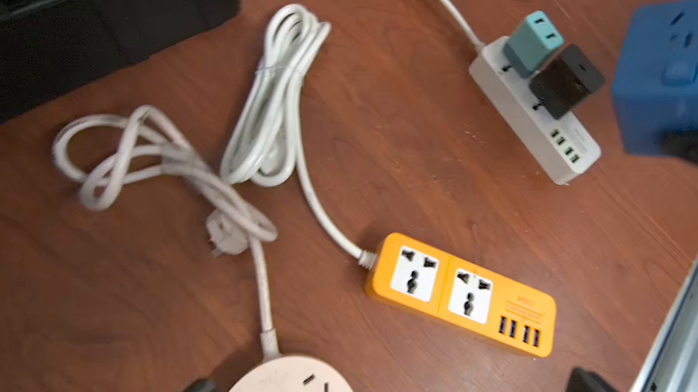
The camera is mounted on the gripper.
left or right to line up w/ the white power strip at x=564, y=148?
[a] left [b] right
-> [b]
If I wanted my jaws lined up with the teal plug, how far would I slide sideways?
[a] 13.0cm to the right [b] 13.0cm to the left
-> [a]
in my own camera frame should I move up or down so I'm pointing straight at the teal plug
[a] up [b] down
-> [a]
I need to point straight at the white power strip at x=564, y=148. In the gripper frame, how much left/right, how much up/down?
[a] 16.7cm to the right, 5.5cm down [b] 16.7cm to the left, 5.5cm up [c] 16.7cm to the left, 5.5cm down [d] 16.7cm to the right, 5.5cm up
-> [a]
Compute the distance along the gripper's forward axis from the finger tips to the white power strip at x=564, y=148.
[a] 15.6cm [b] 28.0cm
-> [b]
